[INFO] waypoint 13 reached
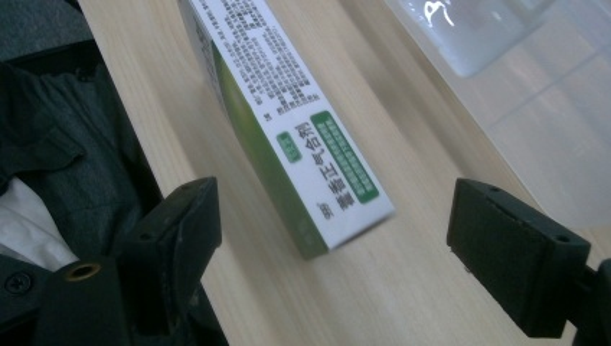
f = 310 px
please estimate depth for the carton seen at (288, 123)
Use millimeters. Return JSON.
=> {"answer_mm": 109}
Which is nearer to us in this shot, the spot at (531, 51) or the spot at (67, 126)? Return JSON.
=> {"answer": "spot at (531, 51)"}
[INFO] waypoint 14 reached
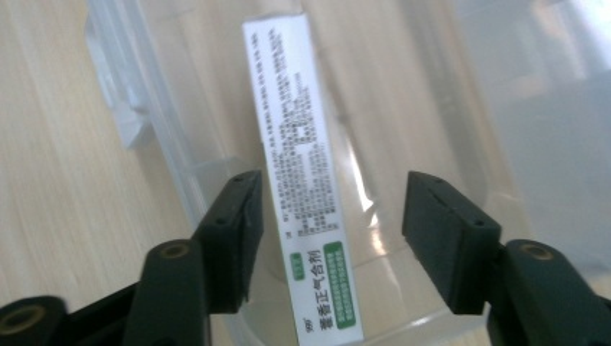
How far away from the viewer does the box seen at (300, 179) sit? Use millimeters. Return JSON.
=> {"answer_mm": 131}
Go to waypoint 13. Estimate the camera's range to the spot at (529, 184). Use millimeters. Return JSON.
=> {"answer_mm": 222}
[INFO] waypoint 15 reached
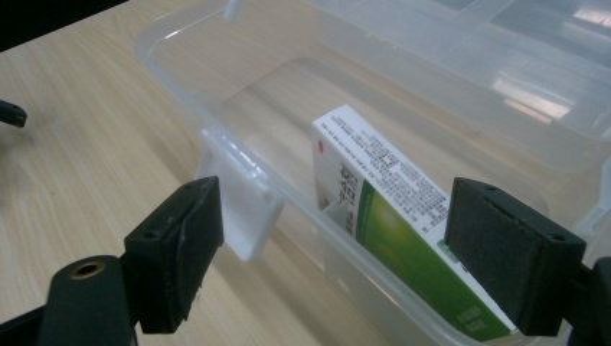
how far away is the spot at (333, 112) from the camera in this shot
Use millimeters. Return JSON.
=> {"answer_mm": 189}
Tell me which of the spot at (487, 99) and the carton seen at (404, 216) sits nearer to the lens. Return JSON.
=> {"answer": "carton seen at (404, 216)"}
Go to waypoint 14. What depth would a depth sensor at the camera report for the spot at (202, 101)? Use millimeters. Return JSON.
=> {"answer_mm": 223}
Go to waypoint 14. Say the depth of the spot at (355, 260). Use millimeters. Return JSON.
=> {"answer_mm": 228}
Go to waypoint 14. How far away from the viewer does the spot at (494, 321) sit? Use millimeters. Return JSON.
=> {"answer_mm": 69}
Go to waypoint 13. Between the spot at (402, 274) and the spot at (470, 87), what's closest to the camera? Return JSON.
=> {"answer": "spot at (402, 274)"}
